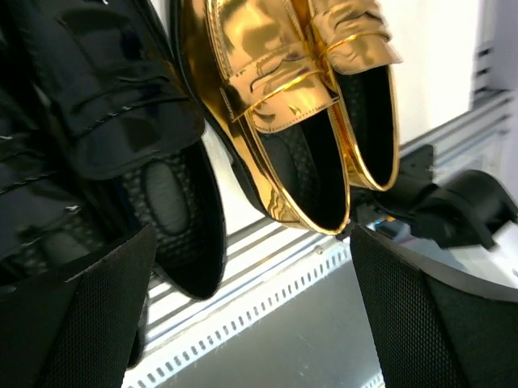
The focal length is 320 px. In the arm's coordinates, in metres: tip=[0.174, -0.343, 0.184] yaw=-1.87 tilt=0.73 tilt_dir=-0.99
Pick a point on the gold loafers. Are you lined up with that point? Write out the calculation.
Gold loafers: pixel (291, 105)
Where the gripper would land, going straight down: (180, 177)
Gap right in the image ≈ 0.080 m
Gap up in the image ≈ 0.052 m
Image right, in the arm's axes = (cos(yaw), sin(yaw)) = (cos(-1.87), sin(-1.87)) = (-0.295, -0.956)
Image up, in the arm's axes = (-sin(yaw), cos(yaw)) = (0.956, -0.295)
Move = gap right · image right + gap up · image up = 0.080 · (-0.295, -0.956) + 0.052 · (0.956, -0.295) = (0.026, -0.092) m
New position = tip + move = (0.174, -0.343) + (0.026, -0.092) = (0.200, -0.435) m
Length of the move = √(0.026² + (-0.092)²) = 0.096 m
Lined up (within 0.02 m)? 0.096 ≥ 0.02, so no
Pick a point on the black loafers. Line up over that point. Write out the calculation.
Black loafers: pixel (121, 137)
Where the gripper would land, going straight down: (180, 177)
Gap right in the image ≈ -0.041 m
Gap up in the image ≈ 0.039 m
Image right, in the arm's axes = (cos(yaw), sin(yaw)) = (cos(-1.87), sin(-1.87)) = (-0.295, -0.956)
Image up, in the arm's axes = (-sin(yaw), cos(yaw)) = (0.956, -0.295)
Move = gap right · image right + gap up · image up = -0.041 · (-0.295, -0.956) + 0.039 · (0.956, -0.295) = (0.049, 0.028) m
New position = tip + move = (0.174, -0.343) + (0.049, 0.028) = (0.223, -0.315) m
Length of the move = √(0.049² + 0.028²) = 0.056 m
Lined up already (within 0.02 m)? 0.056 ≥ 0.02, so no
